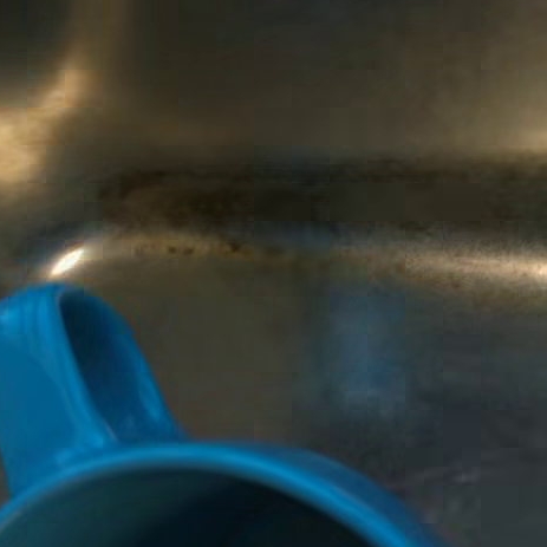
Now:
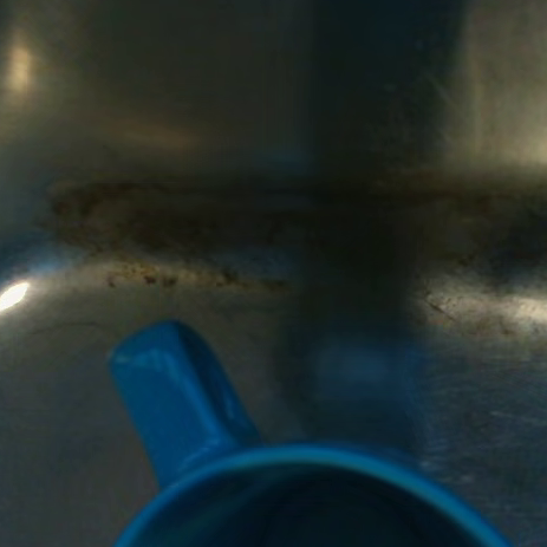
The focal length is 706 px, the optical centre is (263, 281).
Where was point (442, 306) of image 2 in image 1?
[407, 266]
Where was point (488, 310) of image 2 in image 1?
[441, 268]
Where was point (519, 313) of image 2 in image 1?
[465, 271]
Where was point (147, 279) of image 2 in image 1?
[169, 249]
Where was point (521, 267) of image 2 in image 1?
[467, 234]
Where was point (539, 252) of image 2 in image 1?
[480, 222]
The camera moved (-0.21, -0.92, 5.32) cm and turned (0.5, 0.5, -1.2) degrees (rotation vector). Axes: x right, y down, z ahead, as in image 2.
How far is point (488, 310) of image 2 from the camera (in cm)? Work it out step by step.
Match in image 1: (441, 268)
Lens distortion: small
Corrected for the turn = (441, 268) rotated by (-0.5, -0.5, 1.2) degrees = (435, 278)
Parallax in x = 435 - 488 = -53 px
Pixels from centre = 435 - 263 = 172 px
Depth = (focal length * move right - pixels from centre * move ahead) / parallax = (706 * (-0.21) - 172 * 5.32) / (-53) = (-148.26 - 915.04) / (-53) = -1063.3 / (-53) = 20.1 cm
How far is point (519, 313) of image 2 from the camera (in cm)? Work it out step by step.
Match in image 1: (465, 271)
Lens distortion: small
Corrected for the turn = (465, 271) rotated by (-0.5, -0.5, 1.2) degrees = (458, 281)
Parallax in x = 458 - 519 = -61 px
Pixels from centre = 458 - 263 = 195 px
Depth = (focal length * move right - pixels from centre * move ahead) / parallax = (706 * (-0.21) - 195 * 5.32) / (-61) = (-148.26 - 1037.4) / (-61) = -1185.66 / (-61) = 19.4 cm
